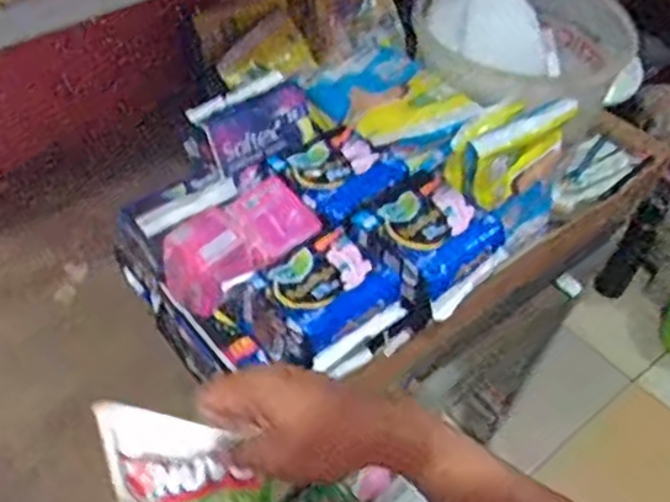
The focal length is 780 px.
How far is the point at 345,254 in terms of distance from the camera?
2.492 feet

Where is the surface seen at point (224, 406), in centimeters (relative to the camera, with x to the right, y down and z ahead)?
(-7.0, 9.8, 48.7)

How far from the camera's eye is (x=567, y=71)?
1.09 metres

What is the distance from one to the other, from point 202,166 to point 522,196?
358mm

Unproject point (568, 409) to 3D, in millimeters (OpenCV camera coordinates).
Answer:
(551, 380, 1970)

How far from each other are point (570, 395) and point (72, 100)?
147.4cm

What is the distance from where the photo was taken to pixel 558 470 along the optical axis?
2.05 meters

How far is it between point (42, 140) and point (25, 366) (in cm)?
25.4

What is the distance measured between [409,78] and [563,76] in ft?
0.88

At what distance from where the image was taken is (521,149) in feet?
2.65

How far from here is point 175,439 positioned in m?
0.49

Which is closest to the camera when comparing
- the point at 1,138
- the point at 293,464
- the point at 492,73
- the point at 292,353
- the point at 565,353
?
the point at 293,464

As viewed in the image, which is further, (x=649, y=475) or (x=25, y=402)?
(x=649, y=475)

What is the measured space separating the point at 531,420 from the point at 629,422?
217 mm

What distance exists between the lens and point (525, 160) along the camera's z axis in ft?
2.70

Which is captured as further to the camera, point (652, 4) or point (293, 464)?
point (652, 4)

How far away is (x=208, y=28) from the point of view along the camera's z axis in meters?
0.90

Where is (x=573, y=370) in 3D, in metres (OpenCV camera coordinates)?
(0.546, 0.279, 1.909)

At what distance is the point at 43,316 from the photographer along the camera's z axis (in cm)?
84.0

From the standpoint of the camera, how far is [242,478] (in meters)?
0.52

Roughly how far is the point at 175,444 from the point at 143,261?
1.230 feet

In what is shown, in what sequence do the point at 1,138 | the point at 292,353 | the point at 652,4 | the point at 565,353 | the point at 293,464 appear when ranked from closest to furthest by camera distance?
the point at 293,464, the point at 292,353, the point at 1,138, the point at 652,4, the point at 565,353

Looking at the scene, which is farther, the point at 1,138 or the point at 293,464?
the point at 1,138
